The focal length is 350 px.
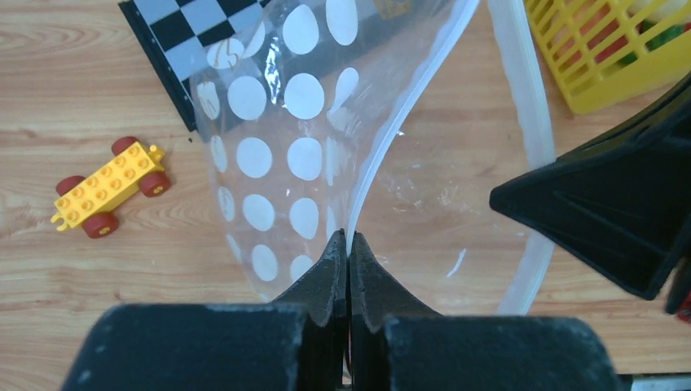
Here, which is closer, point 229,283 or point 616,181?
point 616,181

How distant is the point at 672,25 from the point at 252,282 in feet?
1.30

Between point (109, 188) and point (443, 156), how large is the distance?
33.0 cm

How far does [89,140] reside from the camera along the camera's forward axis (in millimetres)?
368

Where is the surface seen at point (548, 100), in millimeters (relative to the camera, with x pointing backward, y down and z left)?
(-378, -107, -213)

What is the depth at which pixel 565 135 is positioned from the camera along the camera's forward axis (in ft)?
1.23

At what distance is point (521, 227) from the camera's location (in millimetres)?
358

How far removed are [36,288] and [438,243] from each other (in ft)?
1.32

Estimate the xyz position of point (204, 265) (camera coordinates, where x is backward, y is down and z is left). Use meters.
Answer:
(-0.350, 0.067, 0.146)

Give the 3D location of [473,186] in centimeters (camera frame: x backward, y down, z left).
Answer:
(-36.4, -1.3, -12.5)

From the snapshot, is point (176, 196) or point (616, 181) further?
point (176, 196)

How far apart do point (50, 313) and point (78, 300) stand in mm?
29

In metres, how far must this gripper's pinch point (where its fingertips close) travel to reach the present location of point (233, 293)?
0.24

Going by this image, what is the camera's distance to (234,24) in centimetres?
35.0

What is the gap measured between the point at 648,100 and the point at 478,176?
210mm

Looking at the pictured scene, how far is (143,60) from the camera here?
383mm

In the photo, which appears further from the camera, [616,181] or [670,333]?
[670,333]

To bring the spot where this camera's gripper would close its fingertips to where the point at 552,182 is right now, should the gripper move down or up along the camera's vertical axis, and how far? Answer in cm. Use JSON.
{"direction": "up", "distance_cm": 2.4}

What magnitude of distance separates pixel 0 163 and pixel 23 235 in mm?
83

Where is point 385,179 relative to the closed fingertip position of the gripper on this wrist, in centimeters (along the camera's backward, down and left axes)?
(-21.5, -3.7, -3.6)

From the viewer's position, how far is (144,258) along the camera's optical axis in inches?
13.78

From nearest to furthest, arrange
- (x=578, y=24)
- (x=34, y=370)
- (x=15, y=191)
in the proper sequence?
(x=578, y=24) < (x=34, y=370) < (x=15, y=191)

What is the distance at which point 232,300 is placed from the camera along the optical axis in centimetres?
34.5

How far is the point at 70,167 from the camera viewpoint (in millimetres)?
364

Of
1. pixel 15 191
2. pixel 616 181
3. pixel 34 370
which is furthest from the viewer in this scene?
pixel 15 191

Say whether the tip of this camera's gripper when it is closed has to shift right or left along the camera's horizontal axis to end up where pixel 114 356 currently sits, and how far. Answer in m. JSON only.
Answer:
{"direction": "left", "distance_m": 0.020}

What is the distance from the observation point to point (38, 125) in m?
0.37
